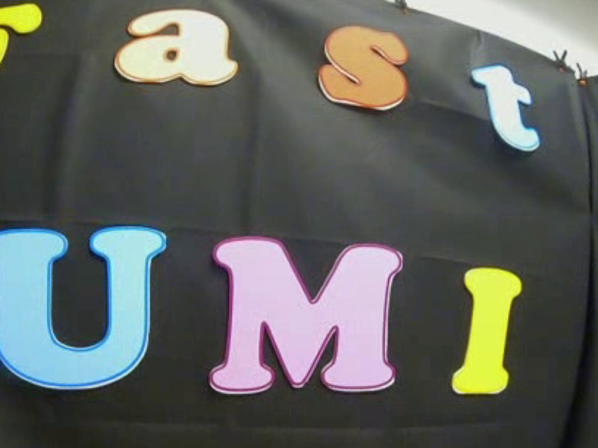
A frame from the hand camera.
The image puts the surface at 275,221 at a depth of 86.4 cm.
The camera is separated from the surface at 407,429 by 82.7 cm.
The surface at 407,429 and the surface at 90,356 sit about 62.9 cm from each other.
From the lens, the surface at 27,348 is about 68.6 cm away.
